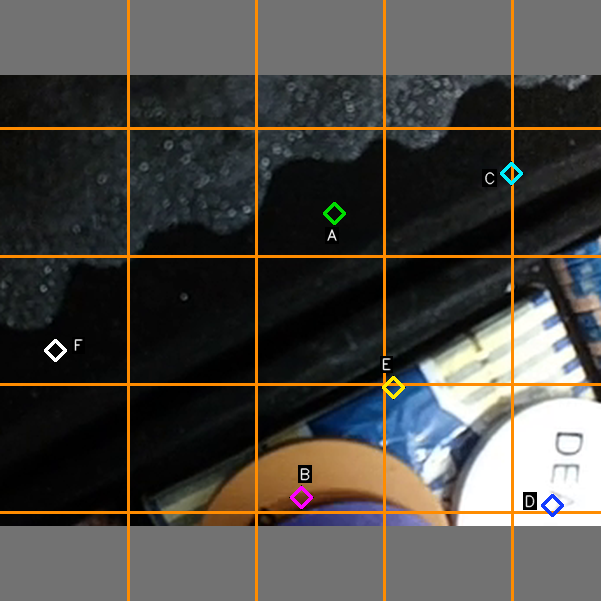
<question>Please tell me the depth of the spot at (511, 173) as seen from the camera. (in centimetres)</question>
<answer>9.8 cm.</answer>
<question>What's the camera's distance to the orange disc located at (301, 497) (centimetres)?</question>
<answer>9.8 cm.</answer>
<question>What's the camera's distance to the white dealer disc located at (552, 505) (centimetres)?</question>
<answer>10.6 cm.</answer>
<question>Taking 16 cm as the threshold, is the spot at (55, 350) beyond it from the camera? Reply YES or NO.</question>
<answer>NO.</answer>
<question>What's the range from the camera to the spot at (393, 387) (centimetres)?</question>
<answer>10.7 cm.</answer>
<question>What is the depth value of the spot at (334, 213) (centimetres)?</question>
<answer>9.1 cm.</answer>
